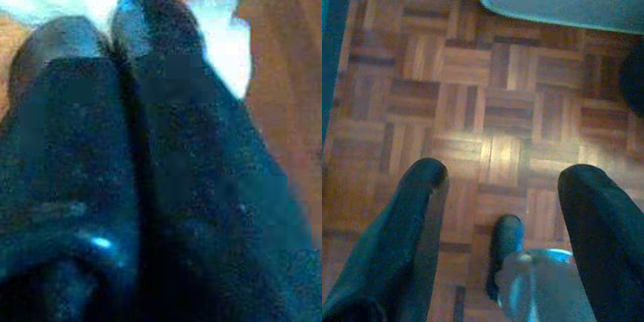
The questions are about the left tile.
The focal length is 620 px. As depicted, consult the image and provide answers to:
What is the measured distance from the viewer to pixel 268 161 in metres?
0.065

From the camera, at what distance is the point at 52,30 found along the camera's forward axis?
89mm

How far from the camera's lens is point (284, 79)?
0.660 m

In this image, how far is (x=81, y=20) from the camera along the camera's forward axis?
9.3 centimetres

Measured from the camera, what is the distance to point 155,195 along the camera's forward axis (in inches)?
2.31

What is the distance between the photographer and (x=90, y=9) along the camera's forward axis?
96 mm

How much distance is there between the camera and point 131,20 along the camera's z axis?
89 mm

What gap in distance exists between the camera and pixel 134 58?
7.6cm
